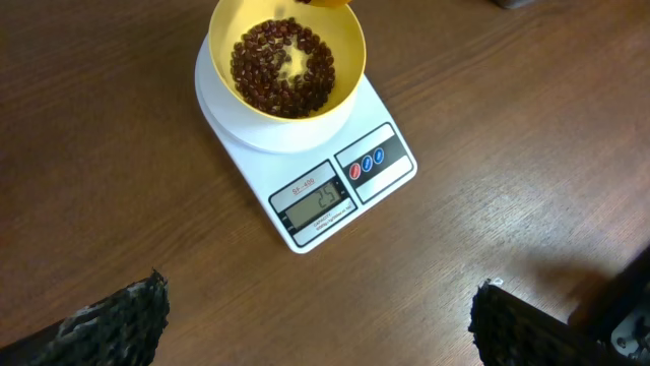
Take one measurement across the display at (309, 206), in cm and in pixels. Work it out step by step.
Real size ≈ 5.2 cm
Edges: (289, 220), (336, 189)
Apparent size = √((336 − 289)² + (220 − 189)²) = 56 px
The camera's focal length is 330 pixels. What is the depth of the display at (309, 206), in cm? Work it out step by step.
Distance = focal length × real size / apparent size = 330 × 5.2 / 56 = 30.6 cm
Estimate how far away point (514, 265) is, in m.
0.366
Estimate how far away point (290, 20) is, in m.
0.290
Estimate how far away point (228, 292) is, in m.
0.300
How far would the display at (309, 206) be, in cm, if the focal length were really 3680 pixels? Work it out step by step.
Distance = focal length × real size / apparent size = 3680 × 5.2 / 56 = 341.7 cm
